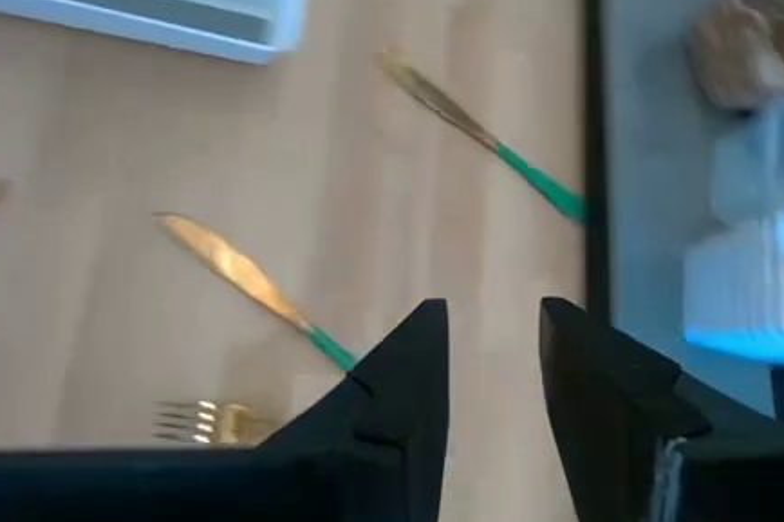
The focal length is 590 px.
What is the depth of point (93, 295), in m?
0.377
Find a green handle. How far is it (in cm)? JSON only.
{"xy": [568, 203], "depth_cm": 53.3}
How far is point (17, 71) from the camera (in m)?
0.393
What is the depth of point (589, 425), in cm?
8.0
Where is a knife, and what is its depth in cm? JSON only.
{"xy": [410, 80], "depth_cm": 50.7}
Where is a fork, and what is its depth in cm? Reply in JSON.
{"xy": [194, 421], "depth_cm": 38.1}
